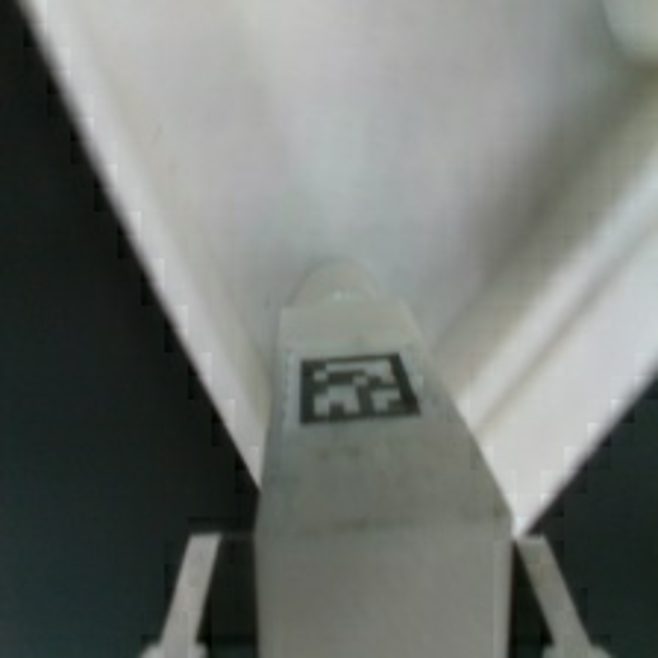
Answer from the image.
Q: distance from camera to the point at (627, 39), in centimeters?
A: 13.6 cm
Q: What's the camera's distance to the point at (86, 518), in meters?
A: 0.144 m
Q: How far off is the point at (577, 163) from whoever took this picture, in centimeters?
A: 14.2 cm
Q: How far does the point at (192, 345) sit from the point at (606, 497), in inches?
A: 5.5 in
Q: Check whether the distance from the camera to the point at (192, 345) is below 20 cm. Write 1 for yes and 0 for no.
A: 1
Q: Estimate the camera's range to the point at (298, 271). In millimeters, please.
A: 138 mm
